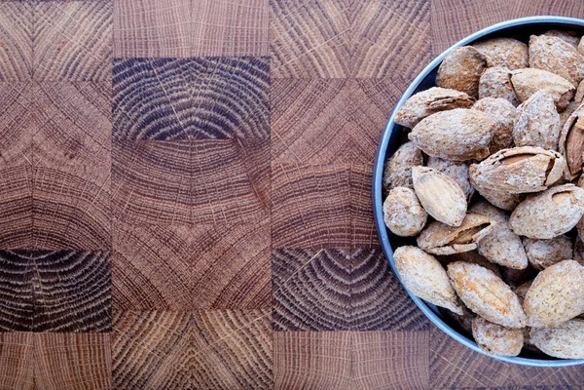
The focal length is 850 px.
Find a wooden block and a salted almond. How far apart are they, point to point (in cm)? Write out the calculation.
Wooden block: pixel (191, 97), depth: about 29.1 cm
Salted almond: pixel (518, 171), depth: about 23.6 cm
Offset in the image plane: about 10.0 cm
Depth offset = 29.1 - 23.6 = 5.5 cm
Total distance = sqrt(offset in the image plane^2 + depth offset^2) = sqrt(10.0^2 + 5.5^2) = 11.4 cm
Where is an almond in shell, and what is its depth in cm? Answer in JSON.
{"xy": [486, 294], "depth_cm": 24.4}
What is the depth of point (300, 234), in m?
0.290
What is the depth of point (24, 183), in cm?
29.3
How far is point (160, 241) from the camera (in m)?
0.292
